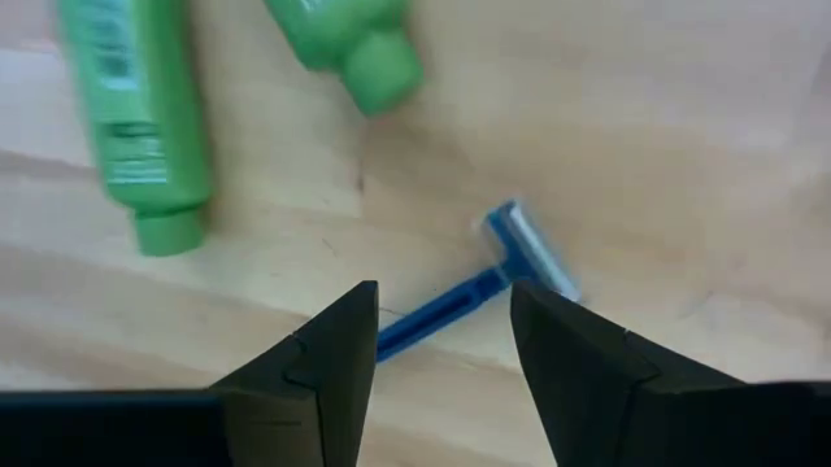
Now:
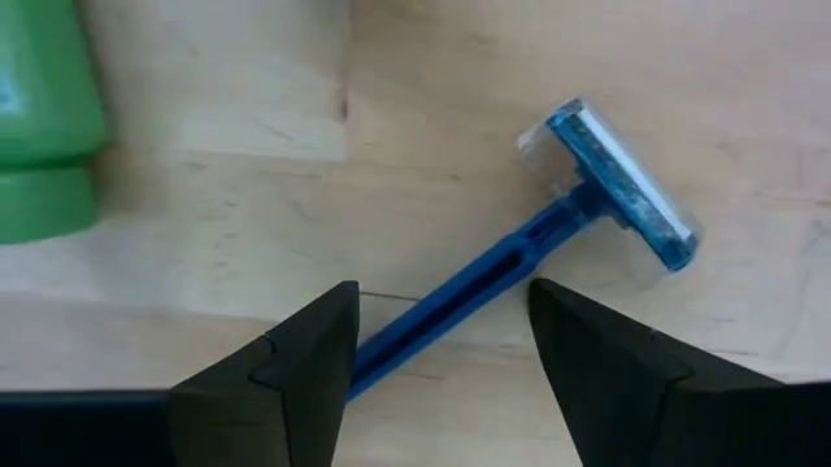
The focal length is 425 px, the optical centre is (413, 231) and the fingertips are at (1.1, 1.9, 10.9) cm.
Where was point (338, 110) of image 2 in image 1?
[356, 184]
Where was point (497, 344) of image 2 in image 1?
[462, 353]
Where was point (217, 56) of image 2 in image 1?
[283, 143]
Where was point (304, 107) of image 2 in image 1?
[334, 180]
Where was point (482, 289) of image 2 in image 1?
[445, 315]
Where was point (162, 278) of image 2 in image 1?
[241, 280]
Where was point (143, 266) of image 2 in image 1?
[229, 272]
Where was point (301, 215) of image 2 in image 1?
[331, 250]
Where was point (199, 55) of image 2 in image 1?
[272, 142]
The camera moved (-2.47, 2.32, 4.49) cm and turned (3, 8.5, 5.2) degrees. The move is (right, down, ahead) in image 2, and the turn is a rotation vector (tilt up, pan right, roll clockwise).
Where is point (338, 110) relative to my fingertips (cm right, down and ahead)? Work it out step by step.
Same point in image 1: (356, 184)
Lens distortion: small
With the camera's turn undone = (356, 184) rotated by (-3, -8.5, -5.2) degrees = (287, 214)
Disparity in y = 214 − 110 = 104 px
Pixels from centre = 214 − 231 = -17 px
Depth = (focal length × move down − pixels from centre × move ahead) ÷ disparity = (425 × 2.32 − (-17) × 4.49) ÷ 104 = (986 − (-76.33)) ÷ 104 = 1062.33 ÷ 104 = 10.2 cm
Right of the camera = (x − centre x) × depth ÷ focal length = (338 − 413) × 10.2 ÷ 425 = -1.8 cm
Down from the camera = (y − centre y) × depth ÷ focal length = (110 − 231) × 10.2 ÷ 425 = -2.9 cm
Offset = (right, down, depth) − fingertips = (-1.8, -2.9, 10.2) − (1.1, 1.9, 10.9) = (-2.9, -4.8, -0.7) cm
Between the fingers? no
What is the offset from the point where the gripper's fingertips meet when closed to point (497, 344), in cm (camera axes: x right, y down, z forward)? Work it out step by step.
Same point in image 1: (462, 353)
Lens distortion: small
With the camera's turn undone = (462, 353) rotated by (-3, -8.5, -5.2) degrees = (411, 374)
Disparity in x = 411 − 497 = -86 px
Pixels from centre = 411 − 413 = -2 px
Depth = (focal length × move right − pixels from centre × move ahead) ÷ disparity = (425 × (-2.47) − (-2) × 4.49) ÷ (-86) = (-1049.75 − (-8.98)) ÷ (-86) = -1040.77 ÷ (-86) = 12.1 cm
Right of the camera = (x − centre x) × depth ÷ focal length = (497 − 413) × 12.1 ÷ 425 = 2.4 cm
Down from the camera = (y − centre y) × depth ÷ focal length = (344 − 231) × 12.1 ÷ 425 = 3.2 cm
Offset = (right, down, depth) − fingertips = (2.4, 3.2, 12.1) − (1.1, 1.9, 10.9) = (1.3, 1.3, 1.2) cm
Between the fingers? maybe
